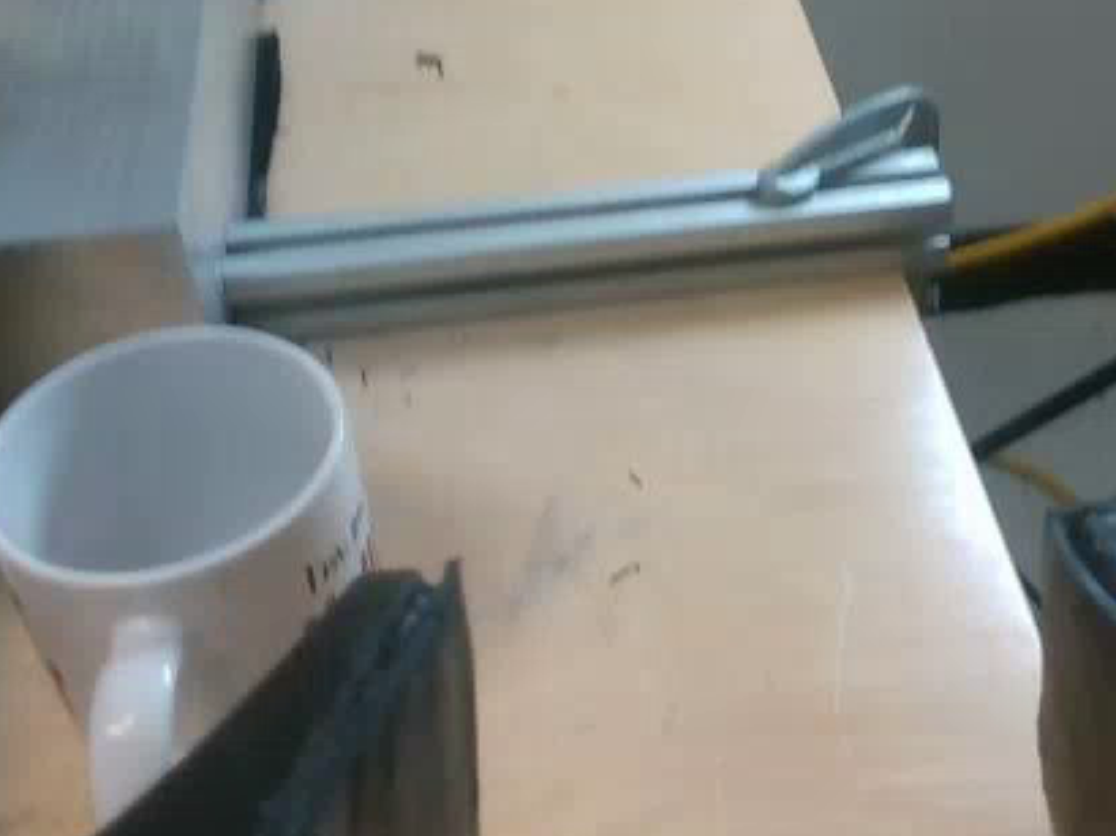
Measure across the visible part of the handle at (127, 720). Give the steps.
Physical size ~ 1.7 cm
Endpoints: (90, 719), (174, 723)
Size in pixels = sqrt((174 - 90)**2 + (723 - 719)**2) = 84 px
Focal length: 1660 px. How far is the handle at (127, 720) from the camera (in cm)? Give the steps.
Distance from the camera = focal length * physical size / size in pixels = 1660 * 1.7 / 84 = 33.6 cm
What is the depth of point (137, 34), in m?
0.552
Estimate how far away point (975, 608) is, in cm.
46.0
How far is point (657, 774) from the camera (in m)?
0.420
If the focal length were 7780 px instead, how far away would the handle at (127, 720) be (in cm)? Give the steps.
Distance from the camera = focal length * physical size / size in pixels = 7780 * 1.7 / 84 = 157.5 cm
